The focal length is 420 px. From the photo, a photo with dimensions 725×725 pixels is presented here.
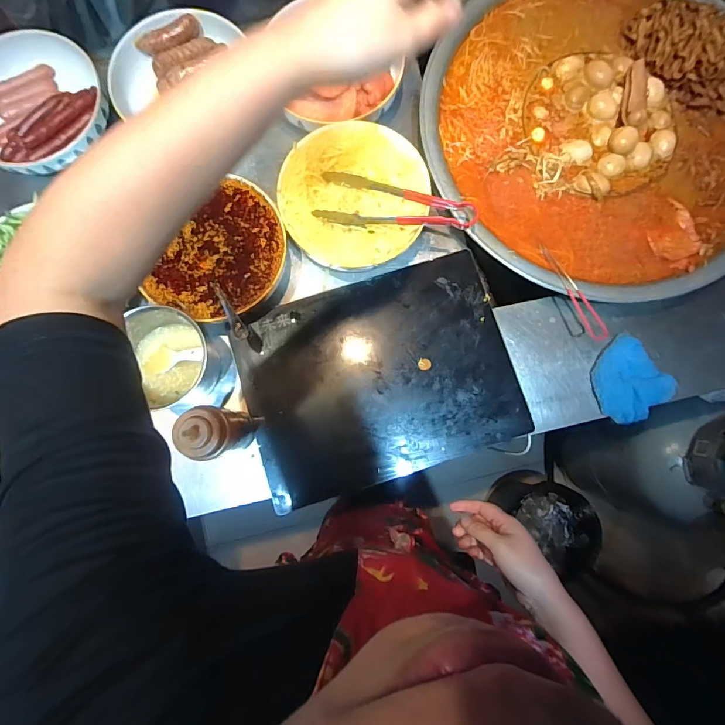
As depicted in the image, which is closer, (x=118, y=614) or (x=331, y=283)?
(x=118, y=614)

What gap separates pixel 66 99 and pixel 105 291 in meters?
0.599

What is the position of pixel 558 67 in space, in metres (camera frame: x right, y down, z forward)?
(0.320, -0.483, 0.680)

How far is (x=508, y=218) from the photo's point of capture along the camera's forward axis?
642 mm

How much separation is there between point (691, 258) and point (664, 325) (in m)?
0.107

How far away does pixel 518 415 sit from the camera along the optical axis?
0.620 metres

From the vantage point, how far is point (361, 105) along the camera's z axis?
2.201ft

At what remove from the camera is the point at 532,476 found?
1407 millimetres

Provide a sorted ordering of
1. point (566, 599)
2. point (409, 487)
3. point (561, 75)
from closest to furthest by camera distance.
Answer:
point (566, 599) < point (561, 75) < point (409, 487)

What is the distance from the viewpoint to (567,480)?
135.4cm

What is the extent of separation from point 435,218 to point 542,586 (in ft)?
1.595

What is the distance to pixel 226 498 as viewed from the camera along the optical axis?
62.9 centimetres

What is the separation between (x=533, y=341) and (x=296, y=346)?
0.372 meters

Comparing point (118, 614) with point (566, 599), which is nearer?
point (118, 614)

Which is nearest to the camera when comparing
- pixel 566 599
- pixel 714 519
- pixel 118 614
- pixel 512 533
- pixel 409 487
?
pixel 118 614

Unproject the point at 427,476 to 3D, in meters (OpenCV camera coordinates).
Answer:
(0.215, 0.377, 1.367)

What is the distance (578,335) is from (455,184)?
307 millimetres

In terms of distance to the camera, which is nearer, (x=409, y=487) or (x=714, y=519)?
(x=714, y=519)

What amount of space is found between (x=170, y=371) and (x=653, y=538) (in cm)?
147.1

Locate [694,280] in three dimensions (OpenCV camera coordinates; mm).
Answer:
(500, -124, 626)

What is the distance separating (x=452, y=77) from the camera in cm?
68.1

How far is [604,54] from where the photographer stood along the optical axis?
68.6cm

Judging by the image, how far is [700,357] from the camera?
0.668m
